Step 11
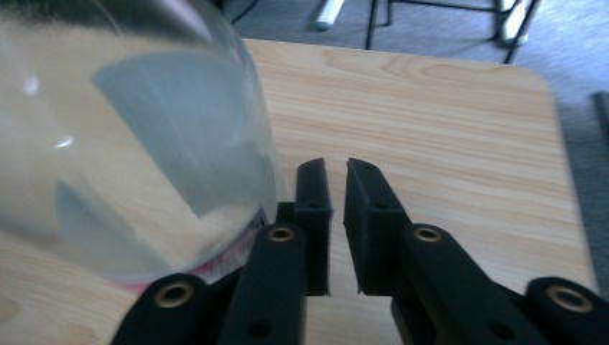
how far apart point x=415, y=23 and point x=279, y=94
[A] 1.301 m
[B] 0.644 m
A
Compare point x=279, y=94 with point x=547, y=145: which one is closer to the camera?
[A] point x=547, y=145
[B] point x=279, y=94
A
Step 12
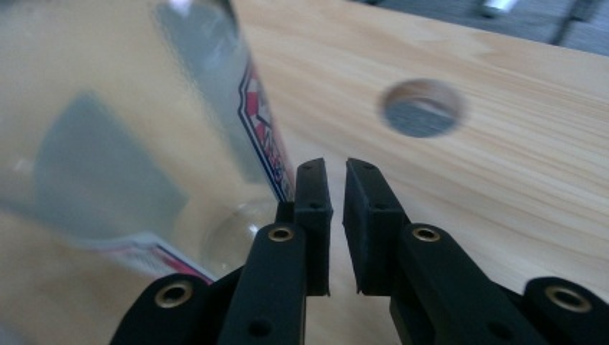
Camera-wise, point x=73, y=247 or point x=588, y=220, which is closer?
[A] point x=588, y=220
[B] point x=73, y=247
A
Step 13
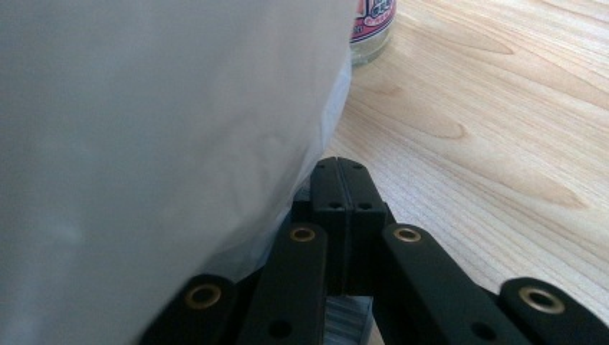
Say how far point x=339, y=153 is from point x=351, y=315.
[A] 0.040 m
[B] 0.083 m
B
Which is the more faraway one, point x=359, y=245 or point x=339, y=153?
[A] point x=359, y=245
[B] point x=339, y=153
B
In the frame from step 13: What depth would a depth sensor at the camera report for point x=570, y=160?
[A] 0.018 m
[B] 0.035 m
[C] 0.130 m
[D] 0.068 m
C
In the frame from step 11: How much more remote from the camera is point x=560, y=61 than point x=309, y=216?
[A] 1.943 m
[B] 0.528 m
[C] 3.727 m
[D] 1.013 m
D
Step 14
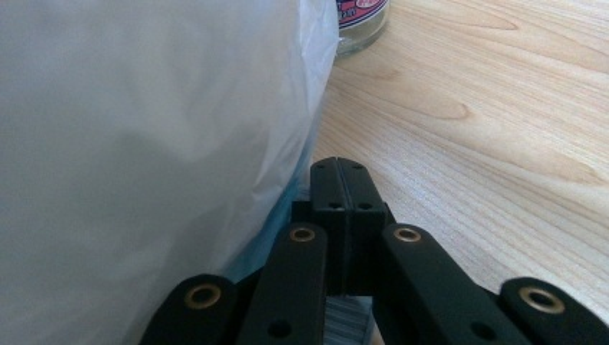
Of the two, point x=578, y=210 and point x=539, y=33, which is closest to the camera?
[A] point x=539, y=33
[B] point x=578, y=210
B
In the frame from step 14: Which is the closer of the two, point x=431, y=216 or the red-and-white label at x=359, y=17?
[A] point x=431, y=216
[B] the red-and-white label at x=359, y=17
A
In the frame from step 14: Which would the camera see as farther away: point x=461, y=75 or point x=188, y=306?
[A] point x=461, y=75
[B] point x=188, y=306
A
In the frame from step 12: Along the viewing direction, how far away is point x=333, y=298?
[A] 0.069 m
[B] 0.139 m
B
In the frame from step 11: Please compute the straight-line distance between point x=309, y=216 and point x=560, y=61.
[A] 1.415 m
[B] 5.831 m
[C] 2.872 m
A
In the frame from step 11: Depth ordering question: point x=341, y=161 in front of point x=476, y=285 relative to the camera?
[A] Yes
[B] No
B
